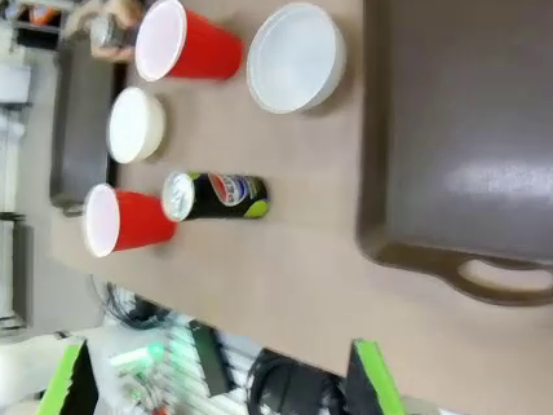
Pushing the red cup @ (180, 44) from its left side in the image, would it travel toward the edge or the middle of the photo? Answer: The middle.
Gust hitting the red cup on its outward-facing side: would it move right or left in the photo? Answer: Right.
